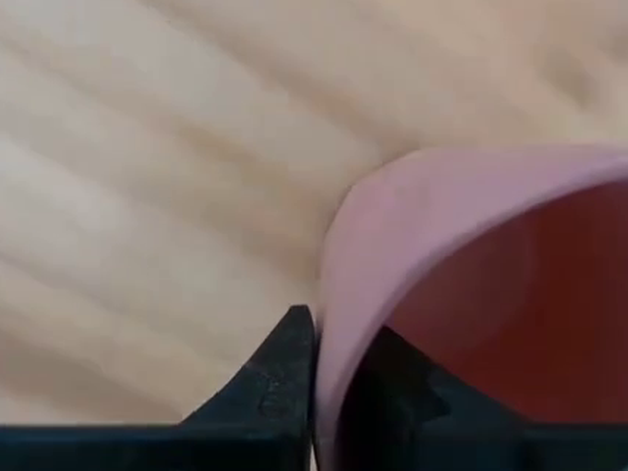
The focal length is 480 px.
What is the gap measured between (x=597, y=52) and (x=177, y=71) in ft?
0.420

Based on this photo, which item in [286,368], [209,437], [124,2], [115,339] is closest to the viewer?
[209,437]

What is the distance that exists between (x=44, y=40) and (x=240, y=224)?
0.078 metres

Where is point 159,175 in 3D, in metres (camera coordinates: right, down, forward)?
(-0.048, -0.018, 0.145)

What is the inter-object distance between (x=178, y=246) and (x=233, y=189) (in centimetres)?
2.5

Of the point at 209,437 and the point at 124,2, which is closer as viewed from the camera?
the point at 209,437

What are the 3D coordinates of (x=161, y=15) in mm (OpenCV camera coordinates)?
(-44, -64, 136)

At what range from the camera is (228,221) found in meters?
0.150

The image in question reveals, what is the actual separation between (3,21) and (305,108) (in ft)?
0.297

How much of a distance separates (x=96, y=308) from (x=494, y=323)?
0.131 metres

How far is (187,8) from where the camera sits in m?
0.136

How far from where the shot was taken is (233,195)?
5.85 inches

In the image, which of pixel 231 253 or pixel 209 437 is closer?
pixel 209 437

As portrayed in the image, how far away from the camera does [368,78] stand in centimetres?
14.6

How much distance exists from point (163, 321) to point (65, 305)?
0.106 ft

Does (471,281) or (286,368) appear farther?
(471,281)

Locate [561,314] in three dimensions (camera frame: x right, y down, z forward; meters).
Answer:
(0.074, 0.024, 0.147)

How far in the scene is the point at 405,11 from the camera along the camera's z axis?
5.63 inches

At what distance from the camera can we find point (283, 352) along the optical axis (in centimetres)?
7.9

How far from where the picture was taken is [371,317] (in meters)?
0.073

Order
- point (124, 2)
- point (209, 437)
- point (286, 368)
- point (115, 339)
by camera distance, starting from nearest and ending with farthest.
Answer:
point (209, 437)
point (286, 368)
point (124, 2)
point (115, 339)

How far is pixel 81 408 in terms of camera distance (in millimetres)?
158

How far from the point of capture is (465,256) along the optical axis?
0.152 m
